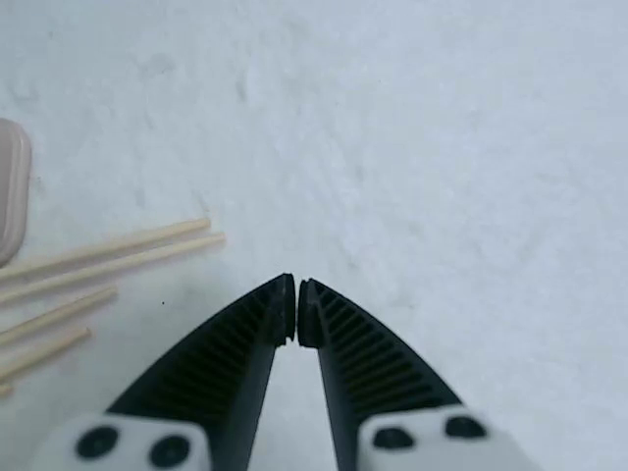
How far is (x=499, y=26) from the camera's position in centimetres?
20.8

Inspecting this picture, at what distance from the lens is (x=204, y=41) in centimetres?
21.4

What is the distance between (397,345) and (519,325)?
10.5 cm

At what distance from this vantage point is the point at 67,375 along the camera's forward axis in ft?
0.622

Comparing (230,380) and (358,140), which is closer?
(230,380)

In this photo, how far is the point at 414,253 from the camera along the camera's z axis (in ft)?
0.628

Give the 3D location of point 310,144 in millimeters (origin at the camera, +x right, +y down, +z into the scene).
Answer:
(1, -38, 202)

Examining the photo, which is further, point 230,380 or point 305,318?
point 305,318

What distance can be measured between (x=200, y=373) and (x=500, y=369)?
0.136 meters

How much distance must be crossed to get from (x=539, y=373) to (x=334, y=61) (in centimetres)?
16.2

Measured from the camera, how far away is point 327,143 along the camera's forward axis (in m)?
0.202

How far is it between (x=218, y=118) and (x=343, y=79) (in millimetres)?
61

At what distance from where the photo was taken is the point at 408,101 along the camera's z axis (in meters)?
0.204

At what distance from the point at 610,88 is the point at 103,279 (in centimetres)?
24.1

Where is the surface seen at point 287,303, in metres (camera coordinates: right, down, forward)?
(-0.006, 0.022, 0.129)

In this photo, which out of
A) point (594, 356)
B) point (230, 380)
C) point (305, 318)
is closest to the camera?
point (230, 380)

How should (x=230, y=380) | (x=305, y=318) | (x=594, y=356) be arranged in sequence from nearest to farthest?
(x=230, y=380) → (x=305, y=318) → (x=594, y=356)

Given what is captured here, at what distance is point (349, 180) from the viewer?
0.652 ft

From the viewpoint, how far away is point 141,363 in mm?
189

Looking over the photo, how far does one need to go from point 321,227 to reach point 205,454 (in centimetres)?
13.2

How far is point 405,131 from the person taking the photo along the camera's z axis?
0.201 m

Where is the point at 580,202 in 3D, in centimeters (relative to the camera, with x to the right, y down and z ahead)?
(11.6, -1.1, 19.2)

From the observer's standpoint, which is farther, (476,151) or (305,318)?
(476,151)
